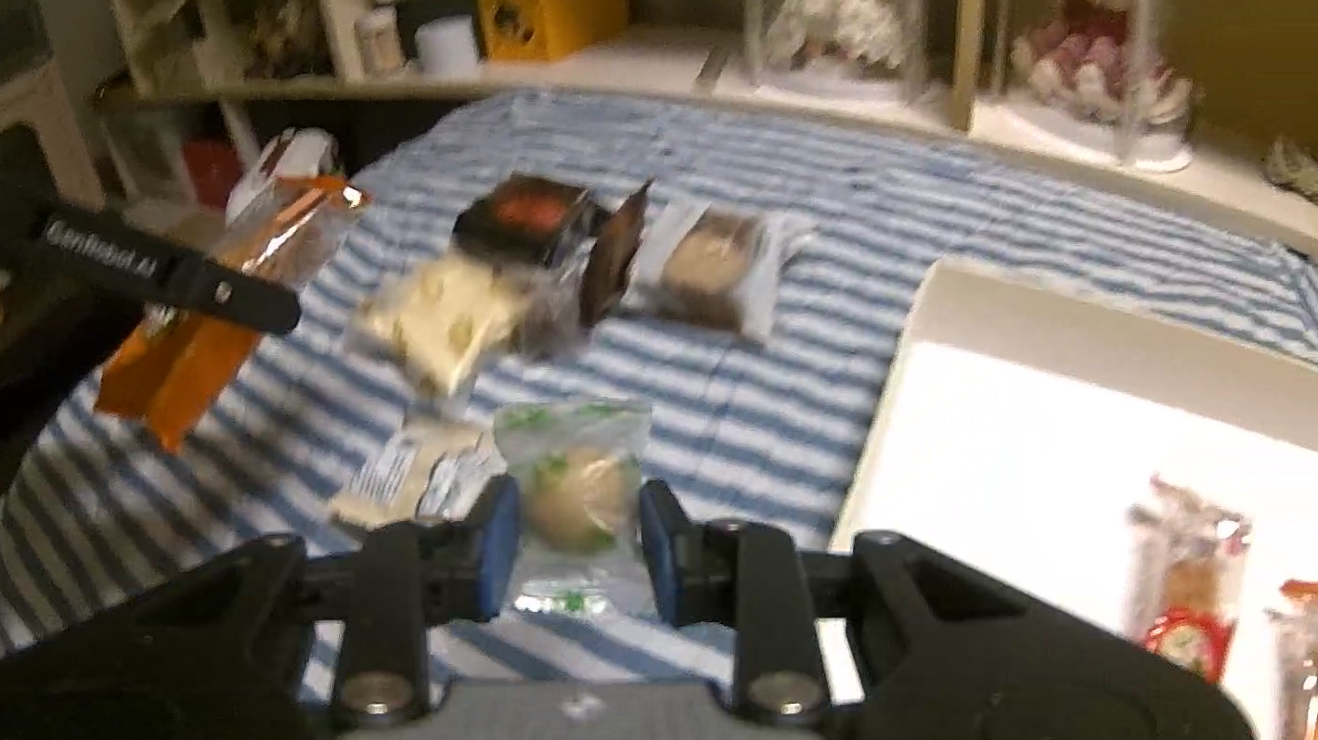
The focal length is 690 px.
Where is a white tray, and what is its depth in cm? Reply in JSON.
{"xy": [1033, 410], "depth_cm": 29.6}
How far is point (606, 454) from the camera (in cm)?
12.9
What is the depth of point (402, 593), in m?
0.077
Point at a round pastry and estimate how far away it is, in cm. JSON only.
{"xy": [584, 490], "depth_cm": 12.5}
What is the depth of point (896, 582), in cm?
7.4
